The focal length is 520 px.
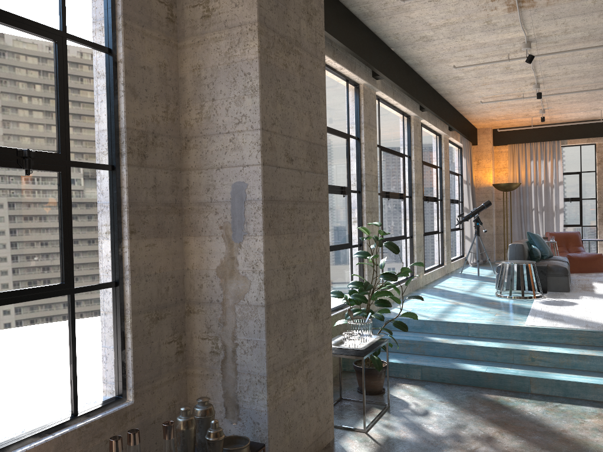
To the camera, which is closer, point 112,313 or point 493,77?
point 112,313

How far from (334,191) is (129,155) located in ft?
9.58

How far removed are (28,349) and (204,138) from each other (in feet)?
4.85

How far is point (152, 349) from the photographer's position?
295 cm

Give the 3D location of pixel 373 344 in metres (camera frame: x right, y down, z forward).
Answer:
(0.58, 0.95, 4.20)

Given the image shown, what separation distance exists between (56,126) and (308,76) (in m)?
1.65

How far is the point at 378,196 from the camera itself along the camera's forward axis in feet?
22.2

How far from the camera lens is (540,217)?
12191mm

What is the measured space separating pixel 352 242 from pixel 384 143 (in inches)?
70.1

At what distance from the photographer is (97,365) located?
269 cm

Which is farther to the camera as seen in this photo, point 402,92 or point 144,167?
point 402,92

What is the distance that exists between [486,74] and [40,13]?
671 centimetres

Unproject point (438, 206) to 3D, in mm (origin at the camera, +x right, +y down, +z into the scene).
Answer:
(2584, -361, 9856)

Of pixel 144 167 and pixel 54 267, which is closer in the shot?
pixel 54 267

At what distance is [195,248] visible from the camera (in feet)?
10.4

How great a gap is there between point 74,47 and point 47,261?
3.50 feet

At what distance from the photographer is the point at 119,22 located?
2.79 m

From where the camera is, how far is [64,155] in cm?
253

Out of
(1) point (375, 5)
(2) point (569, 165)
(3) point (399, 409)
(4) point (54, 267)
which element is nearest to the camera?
(4) point (54, 267)

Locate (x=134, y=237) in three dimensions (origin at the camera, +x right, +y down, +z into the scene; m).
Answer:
(-0.91, 0.06, 2.84)

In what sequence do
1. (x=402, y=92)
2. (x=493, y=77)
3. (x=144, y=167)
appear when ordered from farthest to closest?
(x=493, y=77), (x=402, y=92), (x=144, y=167)

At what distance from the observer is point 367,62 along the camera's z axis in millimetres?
5624

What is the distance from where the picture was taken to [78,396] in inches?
102
